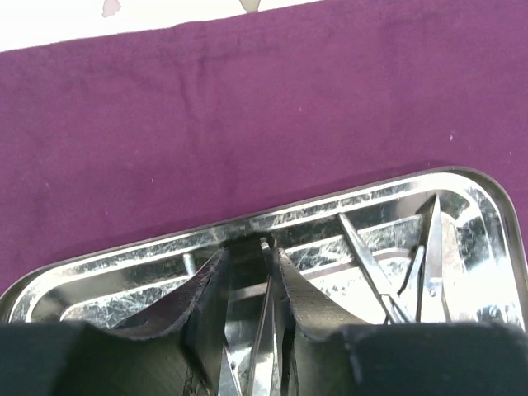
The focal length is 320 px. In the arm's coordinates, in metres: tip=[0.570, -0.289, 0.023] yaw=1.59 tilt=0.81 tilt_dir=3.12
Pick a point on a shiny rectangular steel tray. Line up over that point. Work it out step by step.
Shiny rectangular steel tray: at (100, 288)
Where the gripper would land: (251, 251)
Error right in the image ≈ -0.071 m
Error up in the image ≈ -0.018 m
Image right, in the arm's axes = (cos(yaw), sin(yaw)) = (cos(1.59), sin(1.59)) = (-0.019, 1.000)
Image up, in the arm's axes = (-sin(yaw), cos(yaw)) = (-1.000, -0.019)
Move = error right · image right + error up · image up = -0.071 · (-0.019, 1.000) + (-0.018) · (-1.000, -0.019) = (0.019, -0.071) m
Goal = tip + move = (0.570, -0.289) + (0.019, -0.071) = (0.589, -0.360) m
Distance to move = √(0.019² + (-0.071)²) = 0.073 m
Lined up before the move (within 0.02 m)? 0.073 ≥ 0.02, so no
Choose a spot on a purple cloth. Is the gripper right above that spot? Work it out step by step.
Purple cloth: at (143, 135)
Where the gripper would land: (251, 251)
Error right in the image ≈ -0.051 m
Error up in the image ≈ 0.055 m
Image right, in the arm's axes = (cos(yaw), sin(yaw)) = (cos(1.59), sin(1.59)) = (-0.019, 1.000)
Image up, in the arm's axes = (-sin(yaw), cos(yaw)) = (-1.000, -0.019)
Move = error right · image right + error up · image up = -0.051 · (-0.019, 1.000) + 0.055 · (-1.000, -0.019) = (-0.054, -0.052) m
Goal = tip + move = (0.570, -0.289) + (-0.054, -0.052) = (0.516, -0.341) m
Distance to move = √((-0.054)² + (-0.052)²) = 0.075 m
Lined up (within 0.02 m)? 0.075 ≥ 0.02, so no
